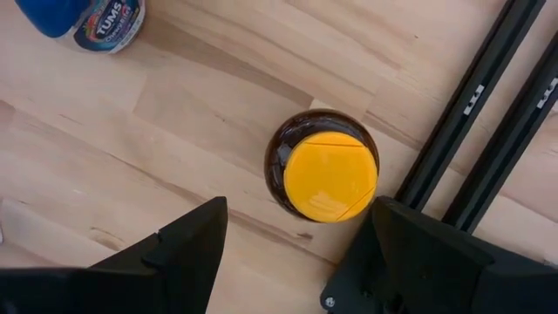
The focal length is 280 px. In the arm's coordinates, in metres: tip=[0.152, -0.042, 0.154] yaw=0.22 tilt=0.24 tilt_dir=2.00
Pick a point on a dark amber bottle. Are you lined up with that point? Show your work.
Dark amber bottle: pixel (323, 172)
Going straight down, the gripper lands at: (301, 186)
Gap right in the picture: about 0.011 m
Gap up in the picture: about 0.007 m
Picture right, in the arm's axes = (cos(yaw), sin(yaw)) = (cos(0.22), sin(0.22)) = (0.976, 0.218)
Picture up, in the arm's axes = (-sin(yaw), cos(yaw)) = (-0.218, 0.976)
Move = gap right * picture right + gap up * picture up = 0.011 * (0.976, 0.218) + 0.007 * (-0.218, 0.976) = (0.009, 0.009) m
Target = tip + move = (0.152, -0.042) + (0.009, 0.009) = (0.161, -0.033) m
Distance to move = sqrt(0.009^2 + 0.009^2) = 0.013 m
Lined up (within 0.02 m)? 0.013 < 0.02, so yes
